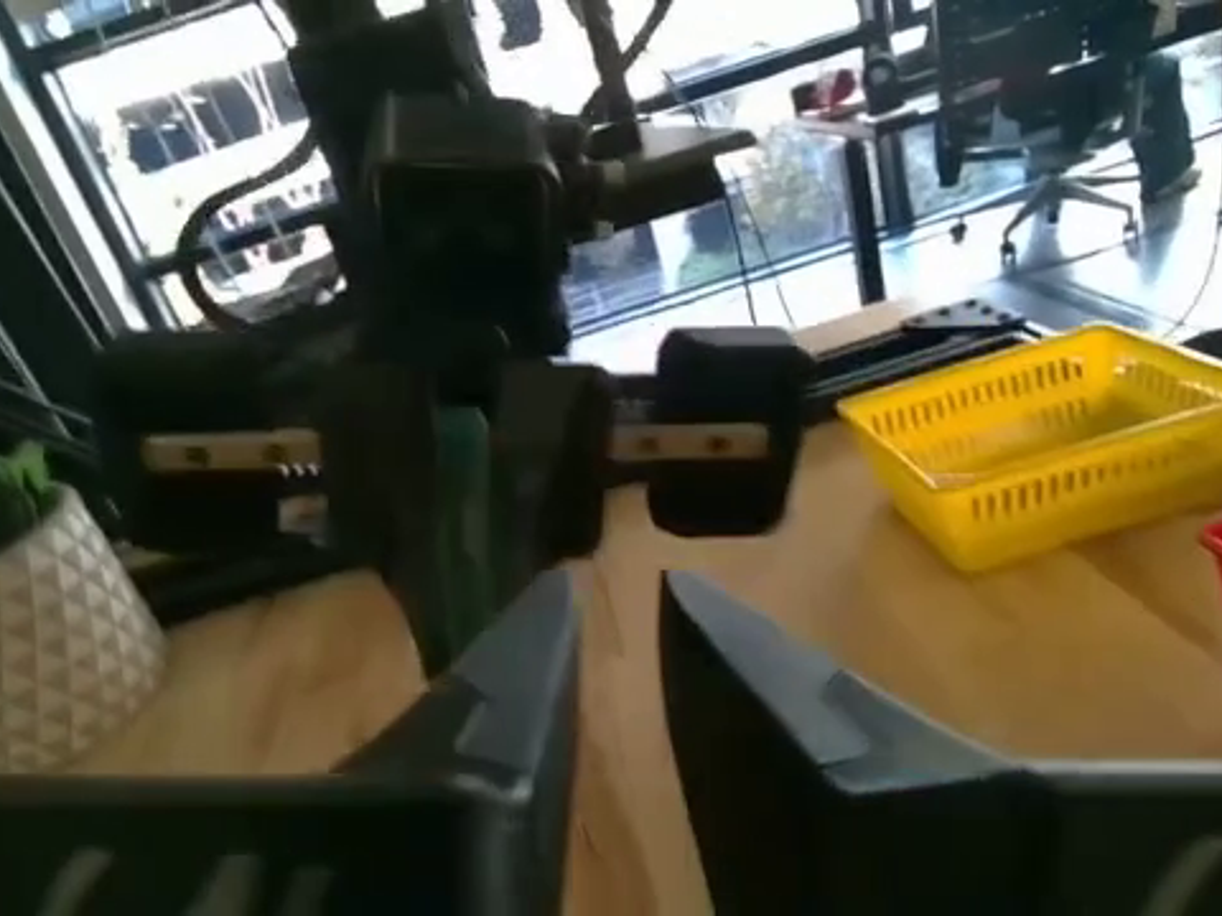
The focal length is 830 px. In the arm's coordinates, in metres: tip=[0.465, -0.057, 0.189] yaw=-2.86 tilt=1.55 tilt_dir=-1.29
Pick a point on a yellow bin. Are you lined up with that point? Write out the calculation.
Yellow bin: at (1106, 461)
Where the gripper would land if lowered vertically: below the image
Error right in the image ≈ 0.202 m
Error up in the image ≈ 0.233 m
Image right, in the arm's axes = (cos(yaw), sin(yaw)) = (cos(-2.86), sin(-2.86)) = (-0.961, -0.278)
Image up, in the arm's axes = (-sin(yaw), cos(yaw)) = (0.278, -0.961)
Move = error right × image right + error up × image up = 0.202 × (-0.961, -0.278) + 0.233 × (0.278, -0.961) = (-0.129, -0.280) m
New position = tip + move = (0.465, -0.057) + (-0.129, -0.280) = (0.336, -0.337) m
Distance to move = √((-0.129)² + (-0.280)²) = 0.308 m
Lined up (within 0.02 m)? 0.308 ≥ 0.02, so no
